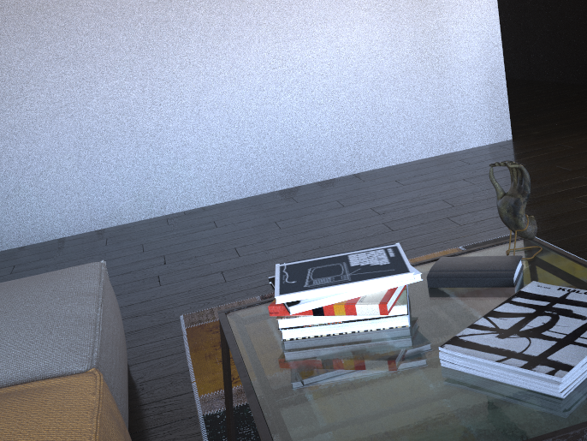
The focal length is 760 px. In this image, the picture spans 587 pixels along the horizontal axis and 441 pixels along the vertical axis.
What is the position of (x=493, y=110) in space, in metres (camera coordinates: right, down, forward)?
(1.28, -0.70, 4.79)

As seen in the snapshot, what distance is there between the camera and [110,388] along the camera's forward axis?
5.82 feet

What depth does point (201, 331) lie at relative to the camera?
2.64 m

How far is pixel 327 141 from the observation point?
15.1 feet

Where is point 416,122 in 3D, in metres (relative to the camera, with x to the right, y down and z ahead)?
(0.77, -0.61, 4.70)

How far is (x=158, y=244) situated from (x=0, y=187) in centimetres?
106

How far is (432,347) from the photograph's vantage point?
133 centimetres

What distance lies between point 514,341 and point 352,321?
33 centimetres

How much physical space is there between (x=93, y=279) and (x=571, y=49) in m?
5.57

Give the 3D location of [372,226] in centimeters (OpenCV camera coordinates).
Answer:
(37, 3, 353)

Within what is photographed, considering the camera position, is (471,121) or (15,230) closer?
(15,230)

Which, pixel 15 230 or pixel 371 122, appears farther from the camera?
pixel 371 122

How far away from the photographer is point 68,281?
7.38 feet

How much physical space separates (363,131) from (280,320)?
3292mm

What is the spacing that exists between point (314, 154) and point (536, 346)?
347 centimetres

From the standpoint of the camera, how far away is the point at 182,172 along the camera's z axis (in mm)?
4460

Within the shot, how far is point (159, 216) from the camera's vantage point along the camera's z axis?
14.7ft

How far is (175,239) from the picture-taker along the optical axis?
392cm

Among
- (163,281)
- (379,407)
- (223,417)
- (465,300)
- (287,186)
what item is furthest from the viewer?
(287,186)

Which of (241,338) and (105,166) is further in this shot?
(105,166)

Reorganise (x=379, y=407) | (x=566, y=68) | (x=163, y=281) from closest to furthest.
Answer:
(x=379, y=407) → (x=163, y=281) → (x=566, y=68)

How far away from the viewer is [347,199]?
409 cm

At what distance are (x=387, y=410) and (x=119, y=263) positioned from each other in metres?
2.71
